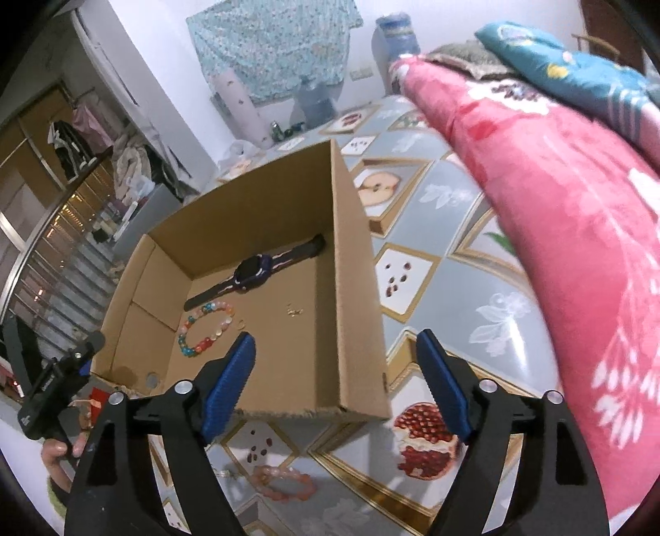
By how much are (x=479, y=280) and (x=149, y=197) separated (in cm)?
175.6

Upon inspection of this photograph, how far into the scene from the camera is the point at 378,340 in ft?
0.585

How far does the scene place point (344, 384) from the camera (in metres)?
0.087

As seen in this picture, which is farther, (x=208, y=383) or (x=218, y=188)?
(x=218, y=188)

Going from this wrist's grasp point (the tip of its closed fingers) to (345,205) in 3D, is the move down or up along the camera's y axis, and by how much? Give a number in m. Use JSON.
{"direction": "up", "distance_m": 0.082}

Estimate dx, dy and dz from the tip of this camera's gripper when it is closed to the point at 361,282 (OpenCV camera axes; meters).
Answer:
(0.014, -0.029, 0.034)

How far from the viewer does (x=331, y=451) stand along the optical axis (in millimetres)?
166

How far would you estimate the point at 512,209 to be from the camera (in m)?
0.210

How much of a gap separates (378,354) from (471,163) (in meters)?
0.278

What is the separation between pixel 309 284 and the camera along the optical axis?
267 millimetres

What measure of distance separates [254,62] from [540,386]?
2.302 meters

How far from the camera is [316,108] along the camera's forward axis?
1.743 metres

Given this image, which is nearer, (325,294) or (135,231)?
(325,294)

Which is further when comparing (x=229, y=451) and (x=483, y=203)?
(x=483, y=203)

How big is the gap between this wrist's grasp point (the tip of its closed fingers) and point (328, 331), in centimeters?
10.0

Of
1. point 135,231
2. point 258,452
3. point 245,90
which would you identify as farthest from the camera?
point 245,90

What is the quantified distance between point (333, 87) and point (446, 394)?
2.192 m

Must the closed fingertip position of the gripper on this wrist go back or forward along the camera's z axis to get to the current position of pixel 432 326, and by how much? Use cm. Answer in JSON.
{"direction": "forward", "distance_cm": 6.0}

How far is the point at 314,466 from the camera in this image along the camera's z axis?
0.161m

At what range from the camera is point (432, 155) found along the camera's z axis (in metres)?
0.297

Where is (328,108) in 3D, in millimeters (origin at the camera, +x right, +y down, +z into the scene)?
(-79, -1308, 1745)

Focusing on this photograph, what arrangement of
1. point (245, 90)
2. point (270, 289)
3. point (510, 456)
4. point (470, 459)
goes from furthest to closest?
point (245, 90) > point (270, 289) > point (510, 456) > point (470, 459)

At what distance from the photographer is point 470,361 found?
157 mm

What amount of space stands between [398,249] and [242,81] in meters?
2.167

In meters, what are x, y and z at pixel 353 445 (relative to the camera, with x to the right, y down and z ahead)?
(0.012, 0.135, 0.164)

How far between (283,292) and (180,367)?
6.91 inches

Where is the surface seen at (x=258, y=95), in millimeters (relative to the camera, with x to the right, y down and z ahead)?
(-669, -1461, 1660)
